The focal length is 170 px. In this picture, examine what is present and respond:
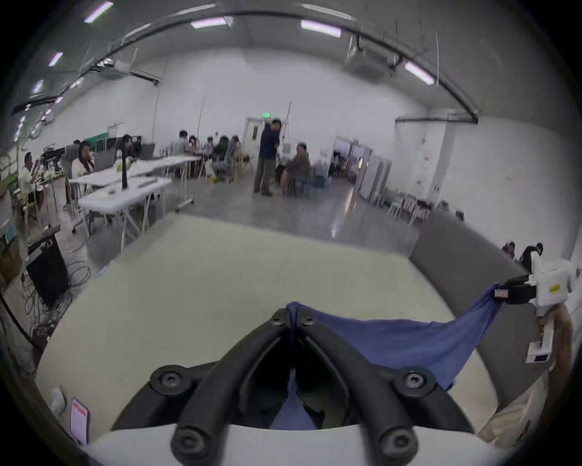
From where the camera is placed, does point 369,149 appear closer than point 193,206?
No

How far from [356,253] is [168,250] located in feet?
3.935

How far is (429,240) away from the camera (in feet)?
3.532

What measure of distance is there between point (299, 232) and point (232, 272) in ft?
5.911

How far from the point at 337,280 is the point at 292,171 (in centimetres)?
328.9

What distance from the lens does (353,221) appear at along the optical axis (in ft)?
11.912

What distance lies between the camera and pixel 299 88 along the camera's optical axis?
16.457 feet

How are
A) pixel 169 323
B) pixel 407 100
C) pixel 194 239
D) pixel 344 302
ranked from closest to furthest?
pixel 169 323 < pixel 344 302 < pixel 194 239 < pixel 407 100

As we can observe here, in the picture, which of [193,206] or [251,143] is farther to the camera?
[251,143]

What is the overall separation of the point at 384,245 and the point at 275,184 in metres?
2.874

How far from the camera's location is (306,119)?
5.629 m

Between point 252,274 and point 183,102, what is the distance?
8082 millimetres

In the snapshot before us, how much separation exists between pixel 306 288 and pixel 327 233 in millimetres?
2041

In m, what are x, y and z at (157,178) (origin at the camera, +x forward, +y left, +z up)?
(1.001, 1.005, 0.416)

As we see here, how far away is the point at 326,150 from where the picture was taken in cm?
618.2

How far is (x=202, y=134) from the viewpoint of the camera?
220.72 inches

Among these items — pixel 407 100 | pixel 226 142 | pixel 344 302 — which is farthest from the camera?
pixel 407 100

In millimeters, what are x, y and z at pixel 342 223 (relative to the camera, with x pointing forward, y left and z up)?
(3342, -1011, 209)

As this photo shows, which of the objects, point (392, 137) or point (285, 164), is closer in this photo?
point (285, 164)

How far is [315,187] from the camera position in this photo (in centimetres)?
590.9

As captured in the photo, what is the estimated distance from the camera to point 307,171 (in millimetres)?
3788

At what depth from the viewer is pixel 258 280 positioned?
0.757m

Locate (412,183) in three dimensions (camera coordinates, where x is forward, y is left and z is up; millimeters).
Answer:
(6526, -5592, 2327)
